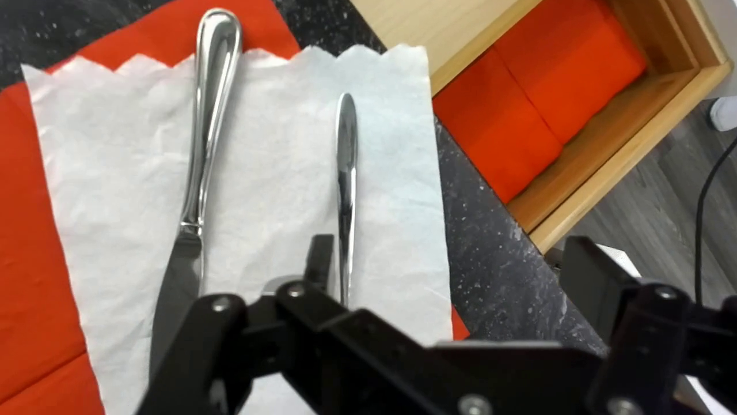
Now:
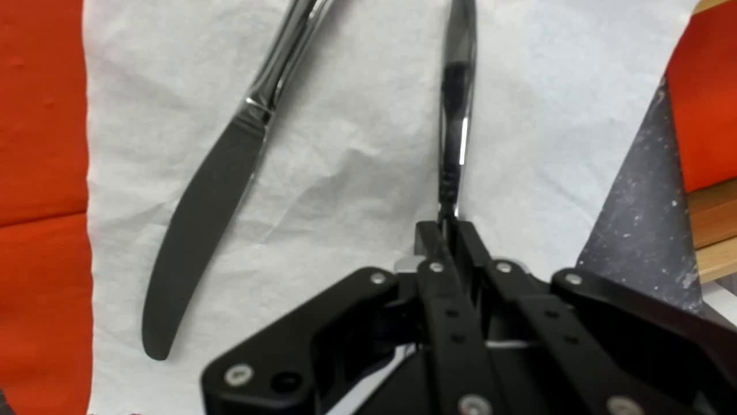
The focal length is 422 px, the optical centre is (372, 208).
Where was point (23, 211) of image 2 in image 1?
[34, 371]
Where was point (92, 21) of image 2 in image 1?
[59, 213]
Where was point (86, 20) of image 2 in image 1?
[54, 214]
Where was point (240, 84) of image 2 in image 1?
[174, 216]
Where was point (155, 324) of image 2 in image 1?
out of view
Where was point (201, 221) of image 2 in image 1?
[176, 321]
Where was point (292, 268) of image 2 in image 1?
hidden
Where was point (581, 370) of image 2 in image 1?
on the gripper
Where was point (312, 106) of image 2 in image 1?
[227, 212]
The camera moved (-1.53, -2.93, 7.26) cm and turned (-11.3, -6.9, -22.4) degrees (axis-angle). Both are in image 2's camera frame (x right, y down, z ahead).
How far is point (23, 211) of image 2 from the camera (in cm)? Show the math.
In image 1: (34, 371)
Lens distortion: small
Without the rotation = (34, 371) rotated by (11.3, 6.9, 22.4) degrees = (100, 159)
Shift in x = 100 − 23 = 77 px
Pixels from centre = 100 − 372 = -272 px
Depth = (focal length × move right − pixels from centre × move ahead) ÷ shift = (422 × (-1.53) − (-272) × 7.26) ÷ 77 = (-645.66 − (-1974.72)) ÷ 77 = 1329.06 ÷ 77 = 17.3 cm
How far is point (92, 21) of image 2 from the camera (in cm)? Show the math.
In image 1: (59, 213)
Lens distortion: small
Without the rotation = (59, 213) rotated by (11.3, 6.9, 22.4) degrees = (155, 26)
Shift in x = 155 − 92 = 63 px
Pixels from centre = 155 − 372 = -217 px
Depth = (focal length × move right − pixels from centre × move ahead) ÷ shift = (422 × (-1.53) − (-217) × 7.26) ÷ 63 = (-645.66 − (-1575.42)) ÷ 63 = 929.76 ÷ 63 = 14.8 cm
